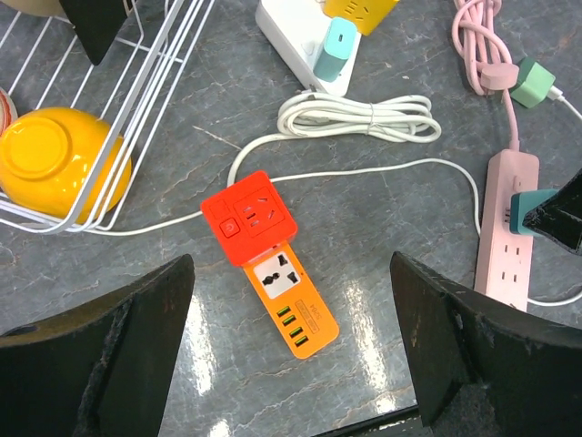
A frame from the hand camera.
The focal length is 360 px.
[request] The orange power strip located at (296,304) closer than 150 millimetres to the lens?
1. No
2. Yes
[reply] 1. No
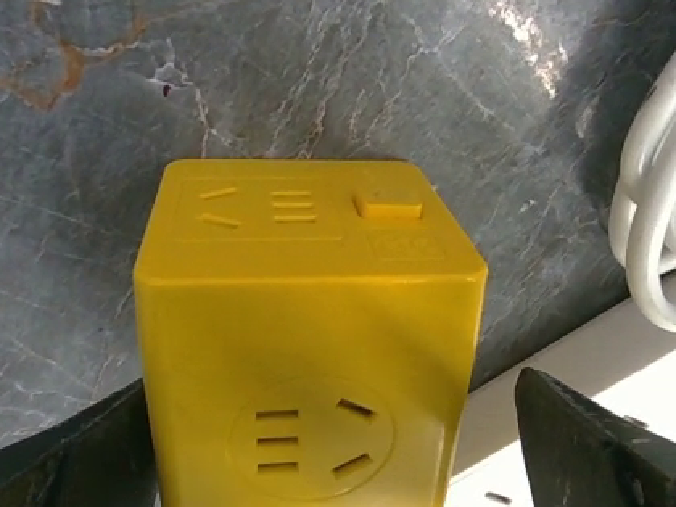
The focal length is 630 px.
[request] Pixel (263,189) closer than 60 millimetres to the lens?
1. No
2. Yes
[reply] 1. No
